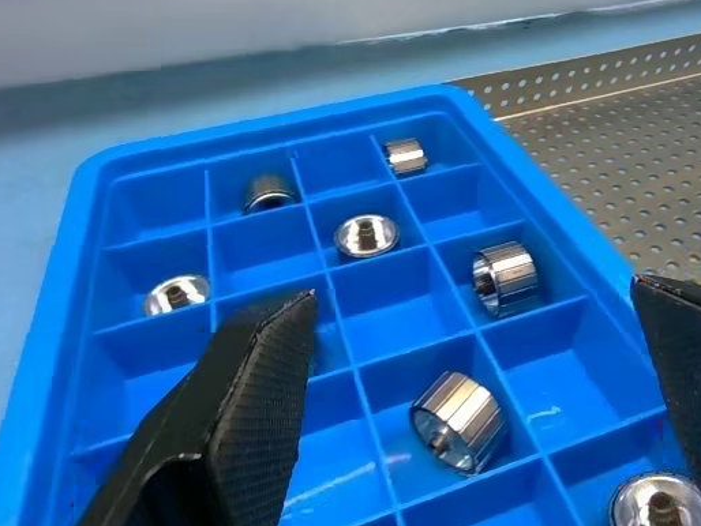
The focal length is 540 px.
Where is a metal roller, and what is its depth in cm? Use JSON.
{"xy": [457, 417], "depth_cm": 19.5}
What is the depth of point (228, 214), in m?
0.317
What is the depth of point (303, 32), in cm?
52.2
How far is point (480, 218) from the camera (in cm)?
32.2
